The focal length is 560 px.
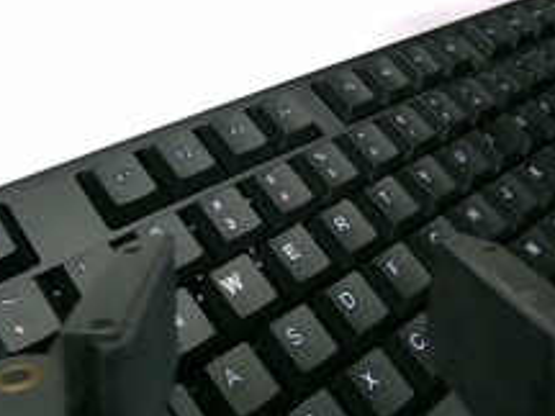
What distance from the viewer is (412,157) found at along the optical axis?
186mm

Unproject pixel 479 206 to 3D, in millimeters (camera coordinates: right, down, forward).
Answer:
(63, 0, 177)

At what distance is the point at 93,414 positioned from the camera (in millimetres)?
67

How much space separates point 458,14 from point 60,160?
212 millimetres

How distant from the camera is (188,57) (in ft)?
0.697

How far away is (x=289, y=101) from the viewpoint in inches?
7.05

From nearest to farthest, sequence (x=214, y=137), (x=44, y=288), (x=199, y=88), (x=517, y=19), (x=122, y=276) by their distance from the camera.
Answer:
(x=122, y=276)
(x=44, y=288)
(x=214, y=137)
(x=199, y=88)
(x=517, y=19)

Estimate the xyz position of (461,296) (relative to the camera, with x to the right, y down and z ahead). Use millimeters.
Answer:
(30, 15, 92)

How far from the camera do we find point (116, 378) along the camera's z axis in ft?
0.220

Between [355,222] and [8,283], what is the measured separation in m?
0.091

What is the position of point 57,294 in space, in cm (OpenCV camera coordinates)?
(-5.2, 2.0, 12.8)

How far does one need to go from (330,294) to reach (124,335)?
0.268ft

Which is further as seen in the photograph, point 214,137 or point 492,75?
point 492,75

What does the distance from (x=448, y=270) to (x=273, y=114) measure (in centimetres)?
9.2

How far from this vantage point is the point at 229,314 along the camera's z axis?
0.133m

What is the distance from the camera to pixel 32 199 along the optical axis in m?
0.138

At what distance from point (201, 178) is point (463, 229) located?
81mm

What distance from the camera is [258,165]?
16.7 cm

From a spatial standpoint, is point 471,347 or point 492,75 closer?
point 471,347

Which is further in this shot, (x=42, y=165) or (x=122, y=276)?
(x=42, y=165)

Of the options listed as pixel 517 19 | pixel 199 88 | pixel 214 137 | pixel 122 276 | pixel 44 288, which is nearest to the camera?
pixel 122 276

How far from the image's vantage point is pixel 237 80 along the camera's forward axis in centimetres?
21.3

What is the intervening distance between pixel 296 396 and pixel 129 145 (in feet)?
0.265
